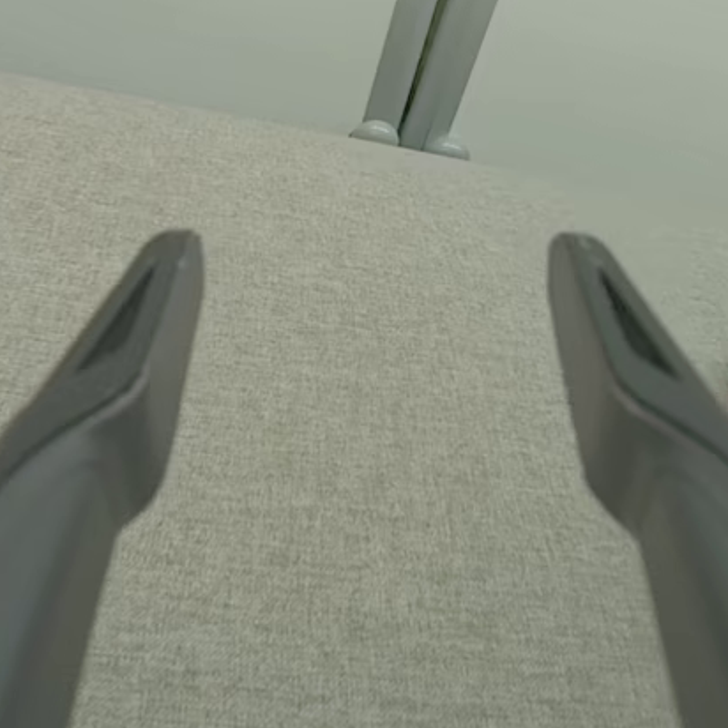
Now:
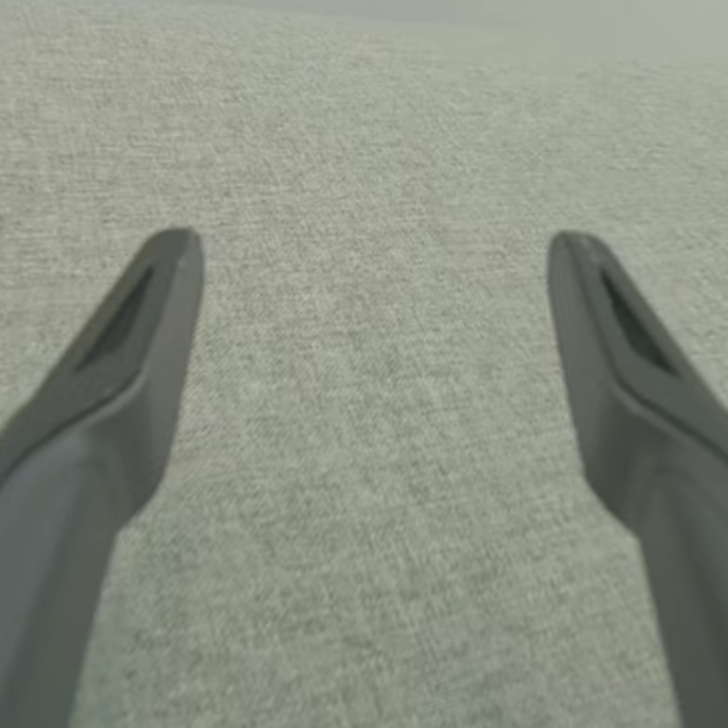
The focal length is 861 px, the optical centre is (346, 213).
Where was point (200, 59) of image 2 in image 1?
[566, 222]
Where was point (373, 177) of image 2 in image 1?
[685, 317]
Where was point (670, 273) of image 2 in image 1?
out of view
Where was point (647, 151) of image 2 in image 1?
out of view
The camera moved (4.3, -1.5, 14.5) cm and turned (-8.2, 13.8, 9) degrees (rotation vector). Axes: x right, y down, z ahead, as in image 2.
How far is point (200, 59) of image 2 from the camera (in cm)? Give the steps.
Match in image 1: (566, 222)
Lens distortion: small
With the camera's turn undone = (566, 222) rotated by (8.2, -13.8, -9) degrees = (345, 82)
Parallax in x = 345 - 200 = 145 px
Pixels from centre = 345 - 346 = -1 px
Depth = (focal length * move right - pixels from centre * move ahead) / parallax = (861 * 4.3 - (-1) * 14.5) / 145 = (3702.3 - (-14.5)) / 145 = 3716.8 / 145 = 25.6 cm
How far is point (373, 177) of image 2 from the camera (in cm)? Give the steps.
Match in image 1: (685, 317)
Lens distortion: small
With the camera's turn undone = (685, 317) rotated by (8.2, -13.8, -9) degrees = (464, 156)
Parallax in x = 464 - 373 = 91 px
Pixels from centre = 464 - 346 = 118 px
Depth = (focal length * move right - pixels from centre * move ahead) / parallax = (861 * 4.3 - 118 * 14.5) / 91 = (3702.3 - 1711) / 91 = 1991.3 / 91 = 21.9 cm
